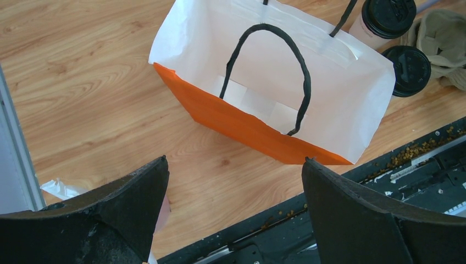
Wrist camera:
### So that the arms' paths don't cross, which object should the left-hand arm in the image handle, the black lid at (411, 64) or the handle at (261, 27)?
The handle.

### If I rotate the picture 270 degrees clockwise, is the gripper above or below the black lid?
Below.

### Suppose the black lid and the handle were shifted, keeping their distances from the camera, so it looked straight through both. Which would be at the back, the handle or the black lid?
The black lid.

